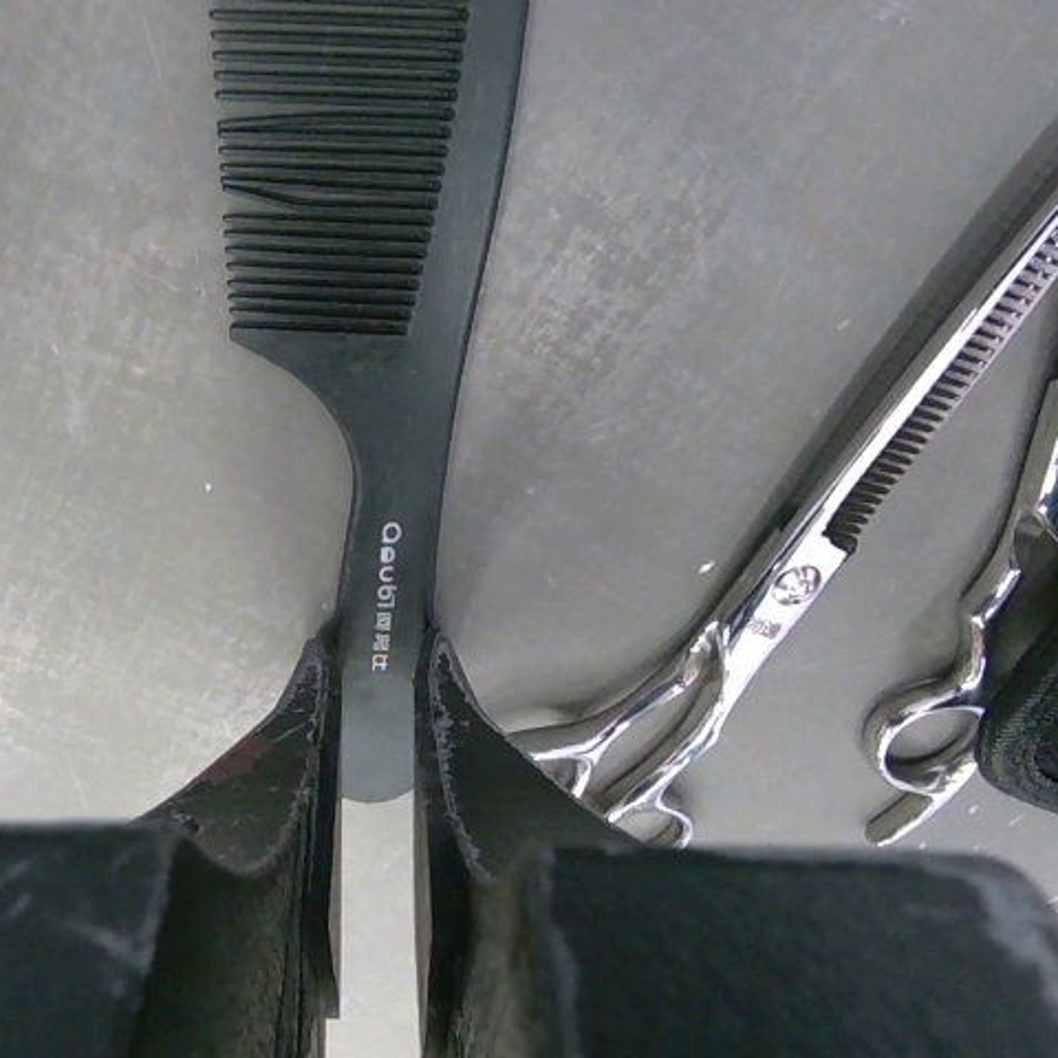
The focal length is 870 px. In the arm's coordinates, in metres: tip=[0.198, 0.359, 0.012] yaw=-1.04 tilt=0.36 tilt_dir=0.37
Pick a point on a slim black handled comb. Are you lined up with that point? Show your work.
Slim black handled comb: at (366, 126)
Where the gripper would land: (385, 647)
Error right in the picture ~ -0.003 m
Error up in the picture ~ 0.083 m
Picture right, in the arm's axes = (cos(yaw), sin(yaw)) = (cos(-1.04), sin(-1.04)) = (0.506, -0.862)
Picture up, in the arm's axes = (-sin(yaw), cos(yaw)) = (0.862, 0.506)
Move = error right * picture right + error up * picture up = -0.003 * (0.506, -0.862) + 0.083 * (0.862, 0.506) = (0.070, 0.045) m
New position = tip + move = (0.198, 0.359) + (0.070, 0.045) = (0.268, 0.404) m
Distance to move = sqrt(0.070**2 + 0.045**2) = 0.083 m
Lined up (within 0.02 m)? 0.083 >= 0.02, so no
